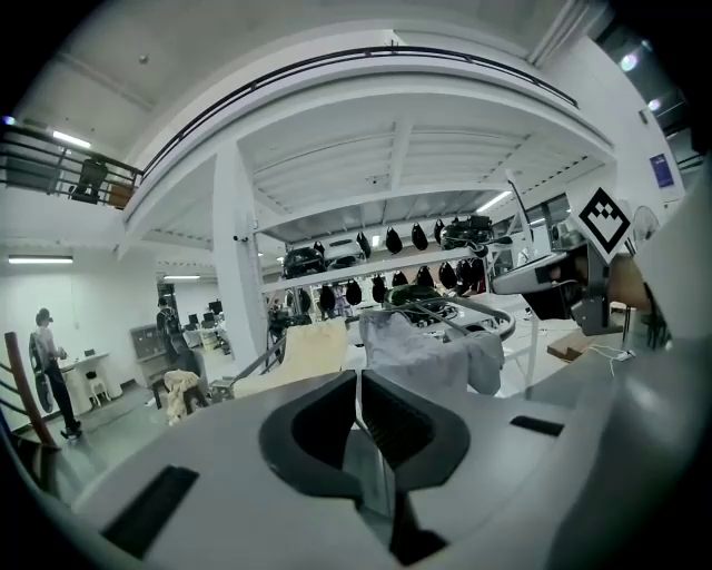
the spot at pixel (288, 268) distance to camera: 107 cm
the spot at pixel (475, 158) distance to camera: 191 cm
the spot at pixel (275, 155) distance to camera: 151 cm
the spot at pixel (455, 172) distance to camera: 229 cm
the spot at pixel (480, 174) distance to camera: 232 cm
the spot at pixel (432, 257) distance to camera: 95 cm
